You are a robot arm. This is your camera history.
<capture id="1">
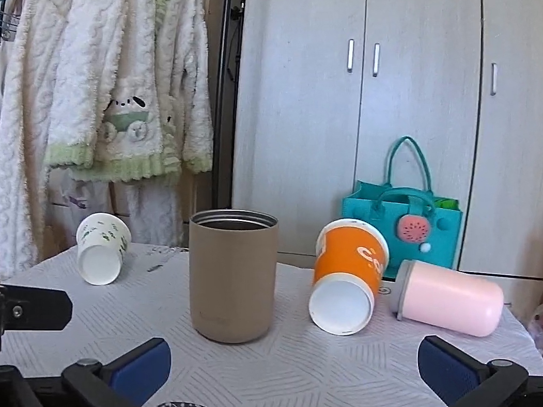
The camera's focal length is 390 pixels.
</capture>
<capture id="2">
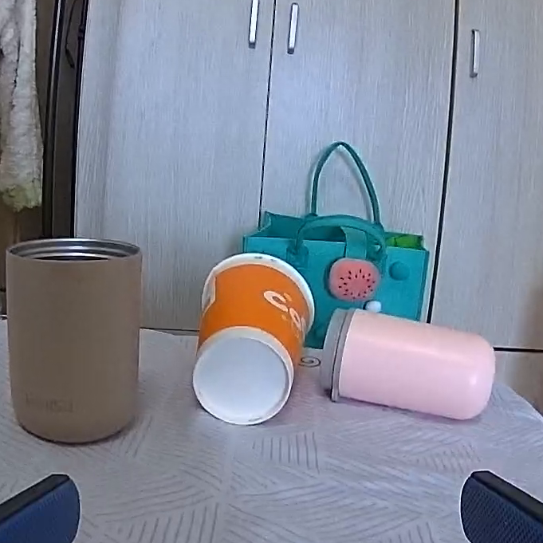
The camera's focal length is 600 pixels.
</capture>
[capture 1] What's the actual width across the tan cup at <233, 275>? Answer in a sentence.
The breadth of the tan cup at <233, 275> is about 7.2 centimeters.

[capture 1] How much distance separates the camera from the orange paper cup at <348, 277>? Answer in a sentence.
The scene depth at the orange paper cup at <348, 277> is 34.1 centimeters.

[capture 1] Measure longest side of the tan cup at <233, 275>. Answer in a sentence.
Physically, the tan cup at <233, 275> is about 11.8 centimeters in length.

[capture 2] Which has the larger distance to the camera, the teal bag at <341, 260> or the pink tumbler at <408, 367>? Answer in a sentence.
Comparing the pink tumbler at <408, 367> and the teal bag at <341, 260>, the more distant object is the teal bag.

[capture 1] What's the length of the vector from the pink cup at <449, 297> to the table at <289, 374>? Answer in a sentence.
The actual distance between the pink cup at <449, 297> and the table at <289, 374> is close to 18.1 centimeters.

